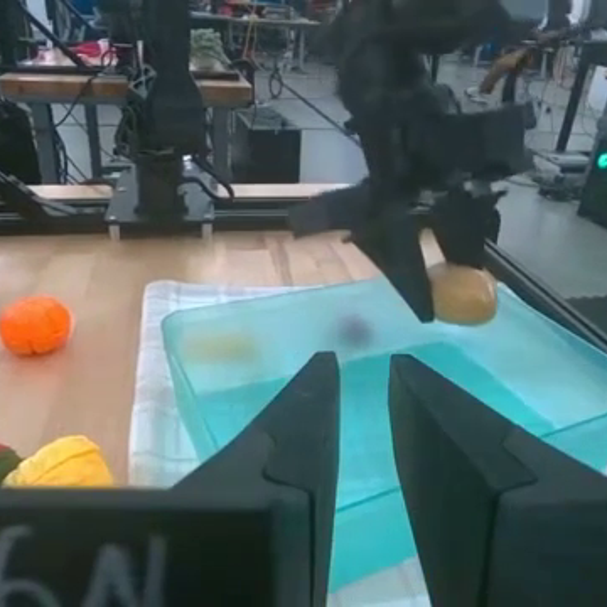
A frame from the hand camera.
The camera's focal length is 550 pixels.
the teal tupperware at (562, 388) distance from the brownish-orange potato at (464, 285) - 4 inches
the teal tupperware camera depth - 15 inches
